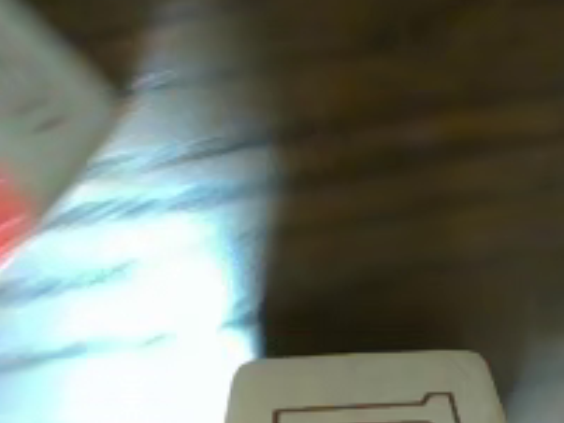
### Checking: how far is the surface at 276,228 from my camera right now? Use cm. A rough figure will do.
I'd estimate 11 centimetres.

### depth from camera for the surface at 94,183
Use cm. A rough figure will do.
It's roughly 11 centimetres from the lens.

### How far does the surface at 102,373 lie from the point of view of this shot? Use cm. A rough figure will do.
12 centimetres.

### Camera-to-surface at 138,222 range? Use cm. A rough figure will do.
I'd say 11 centimetres.

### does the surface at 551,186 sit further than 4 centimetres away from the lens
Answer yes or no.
yes

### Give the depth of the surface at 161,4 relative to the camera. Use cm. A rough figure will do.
10 centimetres, roughly.

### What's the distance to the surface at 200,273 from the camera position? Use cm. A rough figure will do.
The camera is 11 centimetres from the surface at 200,273.

